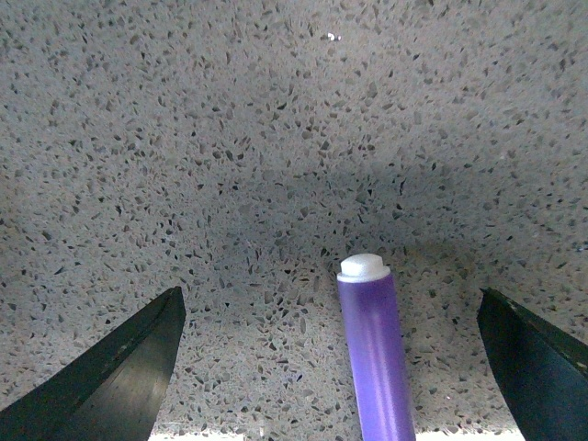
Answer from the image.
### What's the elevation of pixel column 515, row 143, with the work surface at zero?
0.0 cm

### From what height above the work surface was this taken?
11.0 cm

